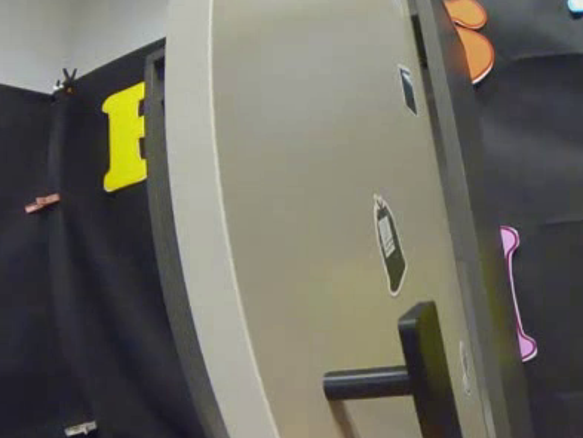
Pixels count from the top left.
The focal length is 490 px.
The photo places point x=94, y=82 at a depth of 129.7 centimeters.
The nearer to the camera, of point x=506, y=97 and point x=190, y=0, is point x=190, y=0.
From the lens, point x=137, y=319 is about 113.2 centimeters away.
